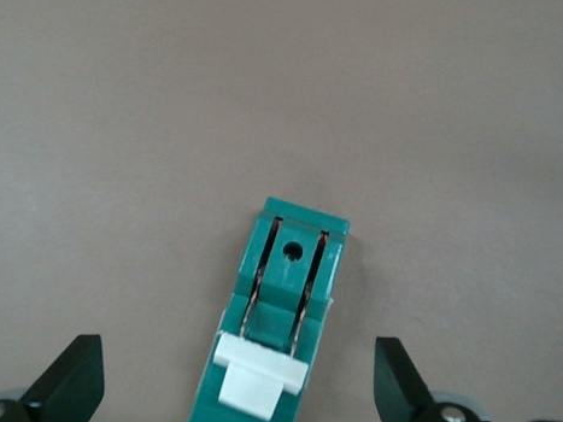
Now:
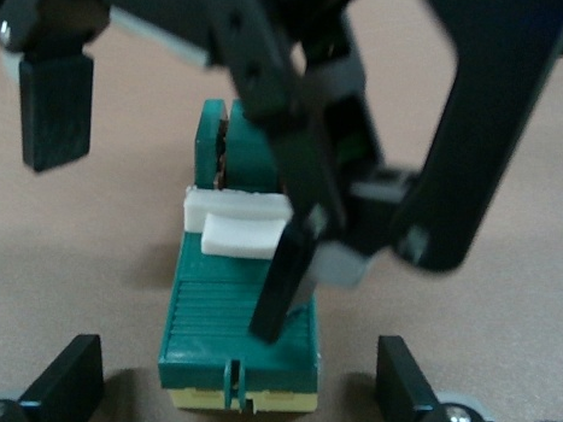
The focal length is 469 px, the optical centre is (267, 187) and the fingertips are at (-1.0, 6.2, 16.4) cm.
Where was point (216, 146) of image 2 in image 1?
[252, 284]
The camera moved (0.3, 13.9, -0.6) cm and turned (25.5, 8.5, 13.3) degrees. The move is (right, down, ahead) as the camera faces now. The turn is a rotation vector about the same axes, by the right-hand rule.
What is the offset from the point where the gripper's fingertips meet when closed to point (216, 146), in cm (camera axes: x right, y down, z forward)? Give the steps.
In image 1: (252, 284)
Lens distortion: small
Without the rotation = (252, 284) rotated by (-25.5, -8.5, -13.3) degrees = (226, 555)
Shift in y = 555 − 146 = 409 px
Pixels from centre = 555 − 187 = 368 px
Depth = (focal length × move down − pixels from centre × move ahead) / shift = (469 × 13.9 − 368 × (-0.6)) / 409 = (6519.1 − (-220.8)) / 409 = 6739.9 / 409 = 16.5 cm
Right of the camera = (x − centre x) × depth / focal length = (216 − 267) × 16.5 / 469 = -1.8 cm
Down from the camera = (y − centre y) × depth / focal length = (146 − 187) × 16.5 / 469 = -1.4 cm
Offset = (right, down, depth) − fingertips = (-1.8, -1.4, 16.5) − (-1.0, 6.2, 16.4) = (-0.8, -7.6, 0.1) cm
Is that point where the fingertips would close? no
